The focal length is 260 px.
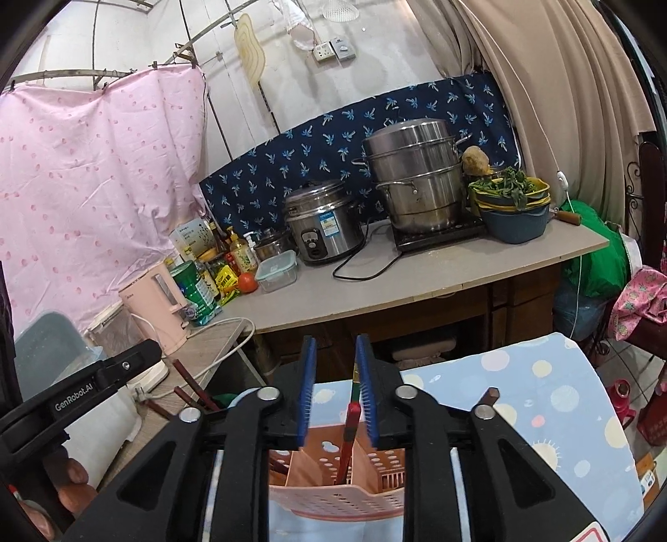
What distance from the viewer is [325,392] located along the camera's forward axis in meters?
0.432

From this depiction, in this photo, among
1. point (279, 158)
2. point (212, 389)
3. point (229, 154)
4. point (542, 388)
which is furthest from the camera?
point (229, 154)

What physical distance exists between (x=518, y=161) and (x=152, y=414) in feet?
4.528

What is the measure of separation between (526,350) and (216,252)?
1147 mm

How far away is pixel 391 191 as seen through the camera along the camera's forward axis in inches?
27.66

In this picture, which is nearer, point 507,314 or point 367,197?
point 507,314

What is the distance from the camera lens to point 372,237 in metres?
0.991

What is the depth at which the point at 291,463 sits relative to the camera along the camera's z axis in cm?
20.2

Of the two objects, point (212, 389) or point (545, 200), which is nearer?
point (545, 200)

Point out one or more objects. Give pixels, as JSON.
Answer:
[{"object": "red-and-green utensil", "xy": [350, 430]}]

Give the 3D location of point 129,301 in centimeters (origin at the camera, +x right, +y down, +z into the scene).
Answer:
(-57.0, 5.8, 54.7)

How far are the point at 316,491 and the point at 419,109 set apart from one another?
113.8cm

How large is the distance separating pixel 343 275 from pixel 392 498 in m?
0.636

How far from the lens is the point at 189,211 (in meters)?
1.063

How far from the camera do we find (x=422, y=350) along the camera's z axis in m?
1.021

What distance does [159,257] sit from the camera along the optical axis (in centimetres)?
85.5

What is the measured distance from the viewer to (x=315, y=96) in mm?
952

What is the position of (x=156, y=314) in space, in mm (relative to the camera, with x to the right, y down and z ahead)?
(-510, 96, 604)
